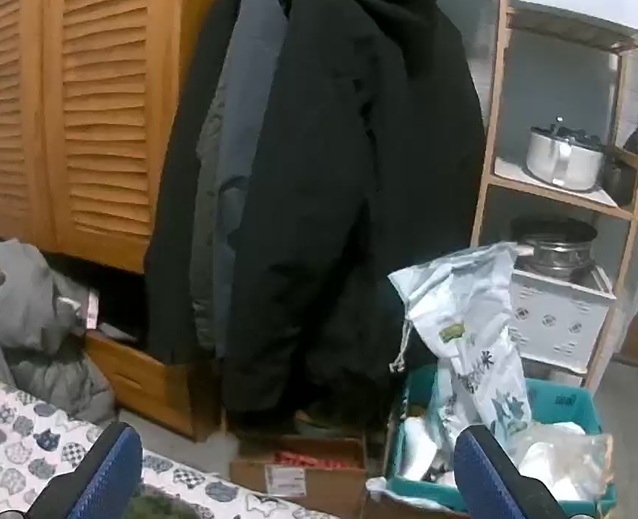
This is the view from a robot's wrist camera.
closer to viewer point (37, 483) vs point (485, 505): point (485, 505)
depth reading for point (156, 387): 98.3 cm
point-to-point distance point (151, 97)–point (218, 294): 36.9 cm
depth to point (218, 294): 70.0 cm
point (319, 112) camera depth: 61.2 cm
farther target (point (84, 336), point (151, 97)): point (84, 336)
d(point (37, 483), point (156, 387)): 52.1 cm
